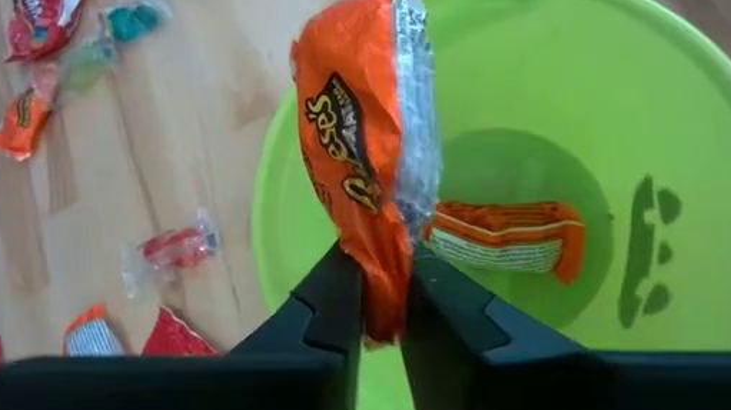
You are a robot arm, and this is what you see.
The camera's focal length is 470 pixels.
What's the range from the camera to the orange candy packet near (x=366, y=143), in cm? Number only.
8.2

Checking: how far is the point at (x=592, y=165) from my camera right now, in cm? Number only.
21.5

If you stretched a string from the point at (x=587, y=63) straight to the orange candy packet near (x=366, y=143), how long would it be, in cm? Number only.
11.8

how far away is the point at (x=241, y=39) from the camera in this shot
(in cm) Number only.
30.8

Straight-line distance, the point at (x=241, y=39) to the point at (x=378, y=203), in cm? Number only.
26.5

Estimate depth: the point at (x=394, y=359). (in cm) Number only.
17.5

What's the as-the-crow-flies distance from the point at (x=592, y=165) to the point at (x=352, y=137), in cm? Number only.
16.9

